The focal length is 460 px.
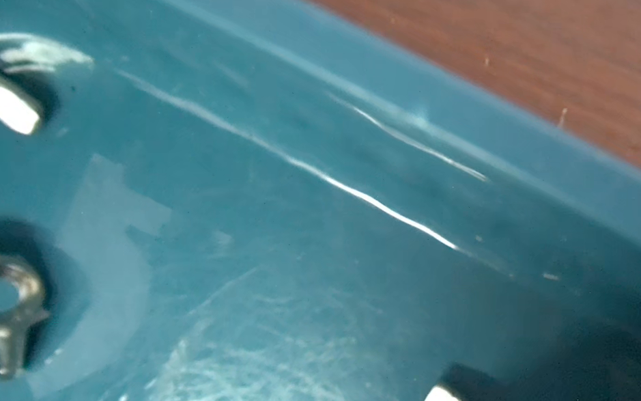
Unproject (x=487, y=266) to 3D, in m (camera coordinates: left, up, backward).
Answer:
(-0.038, -0.014, -0.099)

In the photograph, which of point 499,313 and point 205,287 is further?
point 205,287

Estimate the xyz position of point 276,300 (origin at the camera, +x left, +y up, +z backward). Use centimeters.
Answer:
(0.9, -2.2, -11.6)

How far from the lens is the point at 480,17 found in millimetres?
108

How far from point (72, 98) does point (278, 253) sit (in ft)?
0.208

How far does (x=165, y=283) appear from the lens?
0.410 feet

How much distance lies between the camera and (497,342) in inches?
3.83

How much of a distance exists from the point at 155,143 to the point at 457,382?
9.0 cm

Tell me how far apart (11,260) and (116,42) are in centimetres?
5.7

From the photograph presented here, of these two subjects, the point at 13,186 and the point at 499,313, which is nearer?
the point at 499,313

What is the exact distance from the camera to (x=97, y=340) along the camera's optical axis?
0.427 feet

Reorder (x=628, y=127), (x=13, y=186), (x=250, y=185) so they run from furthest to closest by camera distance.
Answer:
(x=13, y=186) → (x=250, y=185) → (x=628, y=127)

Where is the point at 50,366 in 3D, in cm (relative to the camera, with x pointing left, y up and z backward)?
(6.3, -3.9, -13.4)

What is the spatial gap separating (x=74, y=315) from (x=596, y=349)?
0.126 m

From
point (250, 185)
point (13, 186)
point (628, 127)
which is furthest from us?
point (13, 186)

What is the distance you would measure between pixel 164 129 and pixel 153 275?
33 millimetres

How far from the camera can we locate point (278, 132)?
0.115 meters

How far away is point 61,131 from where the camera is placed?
13.6cm

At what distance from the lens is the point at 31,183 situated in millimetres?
138

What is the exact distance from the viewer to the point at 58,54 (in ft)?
0.444

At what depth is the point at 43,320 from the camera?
0.443 ft

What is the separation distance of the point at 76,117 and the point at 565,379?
5.20 inches
